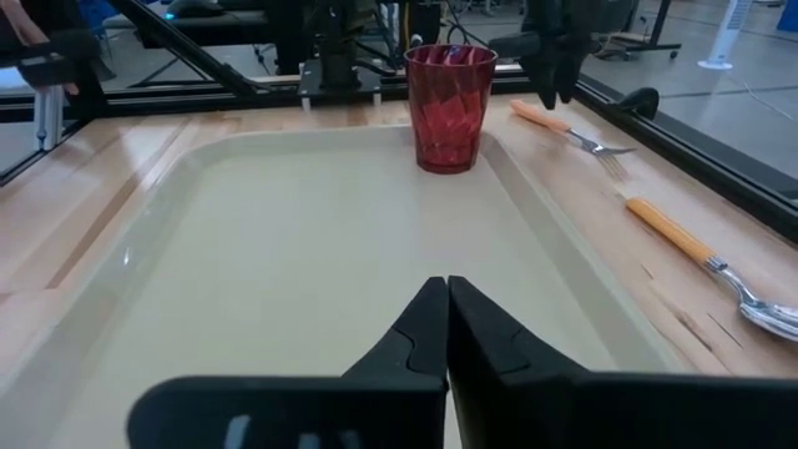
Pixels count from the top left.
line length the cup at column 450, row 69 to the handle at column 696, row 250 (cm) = 25.2
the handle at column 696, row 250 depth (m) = 0.312
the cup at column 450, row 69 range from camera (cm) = 37.4
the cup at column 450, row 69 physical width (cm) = 7.5
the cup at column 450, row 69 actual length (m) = 0.131
